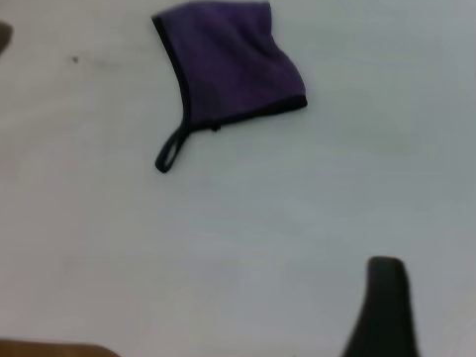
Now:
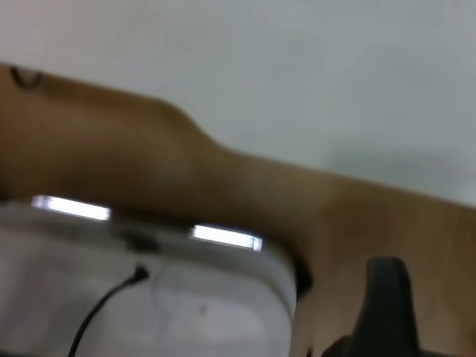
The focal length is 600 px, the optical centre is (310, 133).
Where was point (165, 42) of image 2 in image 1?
[94, 284]
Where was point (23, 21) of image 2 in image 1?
out of view
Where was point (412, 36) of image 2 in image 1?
[324, 243]
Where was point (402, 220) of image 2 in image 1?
out of view
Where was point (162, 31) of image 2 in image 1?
[91, 274]
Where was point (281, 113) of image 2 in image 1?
[212, 336]
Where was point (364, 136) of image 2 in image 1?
[295, 347]
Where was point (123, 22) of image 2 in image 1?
[53, 271]
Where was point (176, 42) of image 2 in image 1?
[105, 282]
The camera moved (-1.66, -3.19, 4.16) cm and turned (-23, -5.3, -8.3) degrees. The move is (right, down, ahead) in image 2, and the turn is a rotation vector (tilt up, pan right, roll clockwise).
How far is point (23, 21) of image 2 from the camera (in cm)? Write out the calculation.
In image 1: out of view, so can't triangulate
Estimated depth ≈ 44.8 cm
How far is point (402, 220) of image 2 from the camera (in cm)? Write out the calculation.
In image 1: out of view, so can't triangulate
Estimated depth ≈ 45.4 cm
